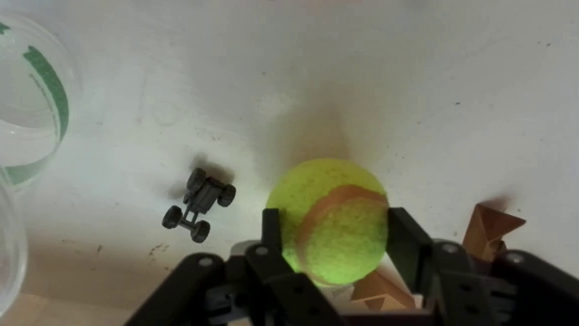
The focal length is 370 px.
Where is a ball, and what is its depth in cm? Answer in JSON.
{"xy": [327, 196], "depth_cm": 15.5}
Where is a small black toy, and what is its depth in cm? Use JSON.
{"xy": [208, 191], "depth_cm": 19.4}
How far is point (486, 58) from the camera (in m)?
0.183
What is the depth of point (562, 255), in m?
0.267
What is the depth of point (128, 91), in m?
0.175
